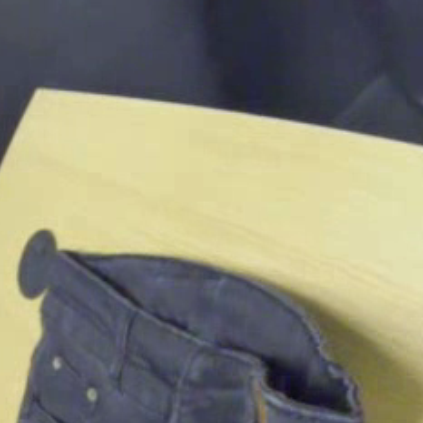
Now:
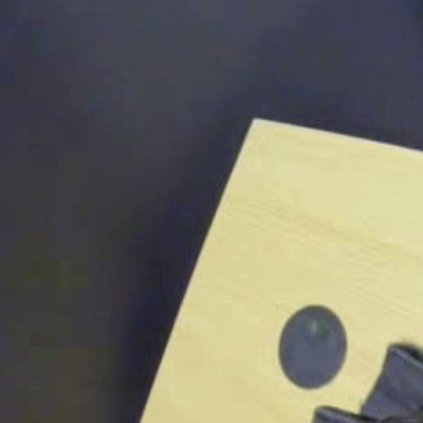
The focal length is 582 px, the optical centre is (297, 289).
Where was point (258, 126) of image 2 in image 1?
[42, 93]
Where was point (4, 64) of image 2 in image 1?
out of view
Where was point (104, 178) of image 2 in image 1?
out of view
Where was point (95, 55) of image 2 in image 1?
out of view
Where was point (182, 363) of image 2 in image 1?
out of view
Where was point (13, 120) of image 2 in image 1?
out of view
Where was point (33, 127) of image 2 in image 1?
out of view
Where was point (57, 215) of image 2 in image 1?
out of view
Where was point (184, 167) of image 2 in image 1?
out of view
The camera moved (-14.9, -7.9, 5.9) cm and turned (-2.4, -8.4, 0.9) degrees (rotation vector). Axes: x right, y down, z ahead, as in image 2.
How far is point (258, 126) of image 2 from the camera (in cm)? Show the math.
Same point in image 1: (42, 93)
Lens distortion: too large to triangulate
Depth: about 46.7 cm
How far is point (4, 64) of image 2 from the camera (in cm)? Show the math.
Same point in image 1: out of view, so can't triangulate
Depth: about 31.7 cm
